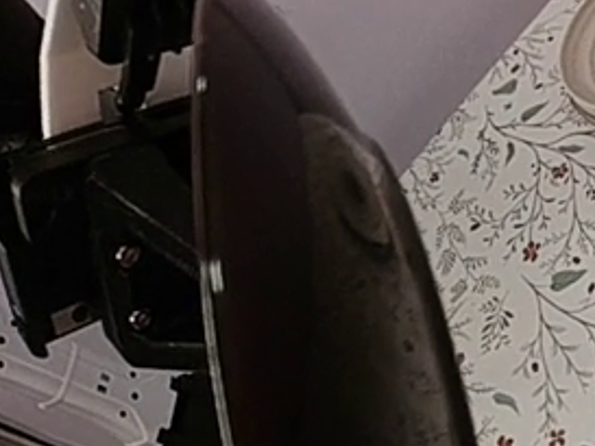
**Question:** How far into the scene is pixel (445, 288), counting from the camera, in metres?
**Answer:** 0.637 m

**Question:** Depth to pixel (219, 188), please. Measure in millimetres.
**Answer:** 85 mm

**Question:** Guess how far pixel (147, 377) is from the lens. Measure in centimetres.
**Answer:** 59.9 cm

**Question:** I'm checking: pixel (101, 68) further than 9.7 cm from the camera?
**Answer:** Yes

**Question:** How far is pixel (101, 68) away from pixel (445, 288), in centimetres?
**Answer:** 47.4 cm

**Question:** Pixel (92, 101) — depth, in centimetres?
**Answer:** 21.6 cm

